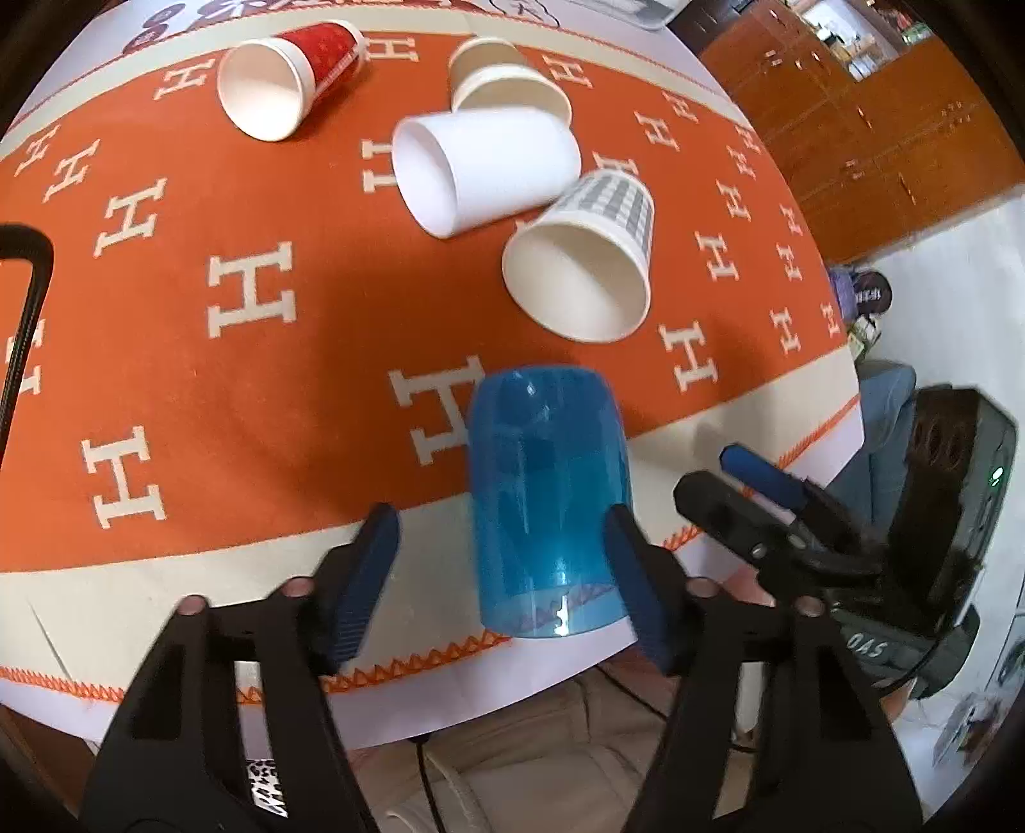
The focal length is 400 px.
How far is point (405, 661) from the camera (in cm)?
15.6
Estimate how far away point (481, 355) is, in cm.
19.7
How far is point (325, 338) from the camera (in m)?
0.170
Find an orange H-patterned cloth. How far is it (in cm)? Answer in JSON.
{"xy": [257, 354], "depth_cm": 15.6}
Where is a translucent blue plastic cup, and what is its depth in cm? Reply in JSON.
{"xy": [549, 466], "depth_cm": 13.5}
